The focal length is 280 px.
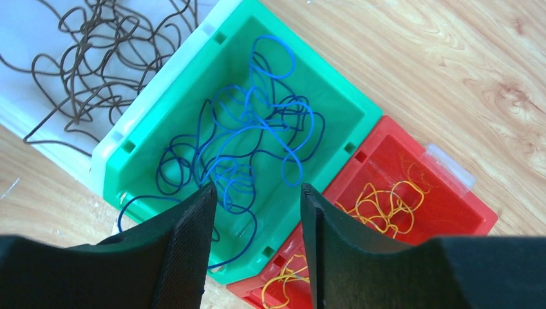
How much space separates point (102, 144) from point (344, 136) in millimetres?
157

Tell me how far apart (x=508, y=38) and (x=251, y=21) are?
0.283 metres

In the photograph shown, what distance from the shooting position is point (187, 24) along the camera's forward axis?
0.237 meters

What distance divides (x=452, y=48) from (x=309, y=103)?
16.9 centimetres

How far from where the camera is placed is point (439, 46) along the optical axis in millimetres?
277

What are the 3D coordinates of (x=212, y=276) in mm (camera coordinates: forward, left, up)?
(226, 47, -101)

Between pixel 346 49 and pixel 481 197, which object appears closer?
pixel 346 49

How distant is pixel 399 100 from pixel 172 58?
0.215 meters

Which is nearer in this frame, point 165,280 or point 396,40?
point 165,280

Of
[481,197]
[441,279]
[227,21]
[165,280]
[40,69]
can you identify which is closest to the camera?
[441,279]

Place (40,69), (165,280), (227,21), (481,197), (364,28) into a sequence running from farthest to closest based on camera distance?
(481,197)
(364,28)
(40,69)
(227,21)
(165,280)

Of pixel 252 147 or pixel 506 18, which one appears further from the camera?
pixel 506 18

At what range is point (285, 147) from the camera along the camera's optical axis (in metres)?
0.239

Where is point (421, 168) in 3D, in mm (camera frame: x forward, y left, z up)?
(202, -111, -12)

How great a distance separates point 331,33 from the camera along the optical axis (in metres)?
0.264

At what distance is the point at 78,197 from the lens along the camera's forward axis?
0.243m

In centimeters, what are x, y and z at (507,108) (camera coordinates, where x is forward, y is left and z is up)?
(28.8, -24.9, 4.7)

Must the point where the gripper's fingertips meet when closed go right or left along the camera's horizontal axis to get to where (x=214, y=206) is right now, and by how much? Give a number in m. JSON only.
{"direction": "left", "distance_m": 0.022}

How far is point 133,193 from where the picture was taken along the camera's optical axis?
0.206 meters

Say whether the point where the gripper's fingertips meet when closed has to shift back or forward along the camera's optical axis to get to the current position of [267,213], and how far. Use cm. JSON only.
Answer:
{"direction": "forward", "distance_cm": 7.2}

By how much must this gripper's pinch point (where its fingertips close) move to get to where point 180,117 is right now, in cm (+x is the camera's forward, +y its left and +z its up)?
(5.2, 6.0, 4.5)

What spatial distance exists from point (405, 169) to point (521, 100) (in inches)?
7.12

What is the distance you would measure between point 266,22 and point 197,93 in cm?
6.7

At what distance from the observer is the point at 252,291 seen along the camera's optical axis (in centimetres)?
21.4

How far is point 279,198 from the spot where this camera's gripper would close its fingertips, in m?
0.074

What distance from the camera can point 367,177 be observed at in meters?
0.268

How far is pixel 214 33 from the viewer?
17.4 cm
